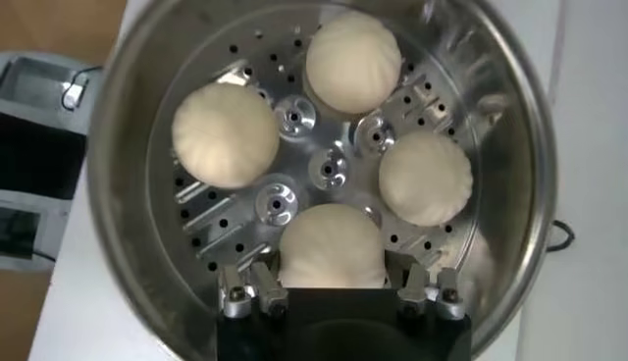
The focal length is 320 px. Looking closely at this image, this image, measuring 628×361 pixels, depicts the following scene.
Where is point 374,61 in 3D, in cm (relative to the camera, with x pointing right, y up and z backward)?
(4.2, 8.9, -23.7)

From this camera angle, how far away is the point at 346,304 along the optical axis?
0.150m

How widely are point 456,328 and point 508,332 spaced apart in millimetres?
379

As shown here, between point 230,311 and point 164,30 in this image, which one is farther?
point 164,30

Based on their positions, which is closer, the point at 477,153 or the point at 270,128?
the point at 270,128

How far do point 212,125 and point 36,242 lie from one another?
0.898 m

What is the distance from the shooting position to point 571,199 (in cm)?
45.2

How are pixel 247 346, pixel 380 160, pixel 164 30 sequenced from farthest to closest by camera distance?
pixel 380 160
pixel 164 30
pixel 247 346

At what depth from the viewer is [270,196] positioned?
25.6 centimetres

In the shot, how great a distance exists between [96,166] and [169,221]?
0.250 ft

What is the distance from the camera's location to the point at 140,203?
0.753 feet

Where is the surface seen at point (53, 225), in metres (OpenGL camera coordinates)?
(-0.677, -0.111, -0.816)

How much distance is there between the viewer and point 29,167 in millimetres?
752

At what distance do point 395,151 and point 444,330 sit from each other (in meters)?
0.140

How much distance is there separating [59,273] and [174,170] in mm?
236

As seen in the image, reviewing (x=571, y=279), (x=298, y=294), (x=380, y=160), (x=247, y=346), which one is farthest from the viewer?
(x=571, y=279)

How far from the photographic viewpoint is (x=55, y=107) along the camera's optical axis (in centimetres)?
88.3

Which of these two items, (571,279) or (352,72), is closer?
(352,72)

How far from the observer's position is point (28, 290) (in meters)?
1.002

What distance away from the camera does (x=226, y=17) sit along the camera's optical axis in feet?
0.821

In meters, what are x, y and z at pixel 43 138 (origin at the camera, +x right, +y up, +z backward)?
(-0.661, 0.104, -0.767)

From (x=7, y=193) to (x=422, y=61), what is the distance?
3.327 ft

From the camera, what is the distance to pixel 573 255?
44.7 cm
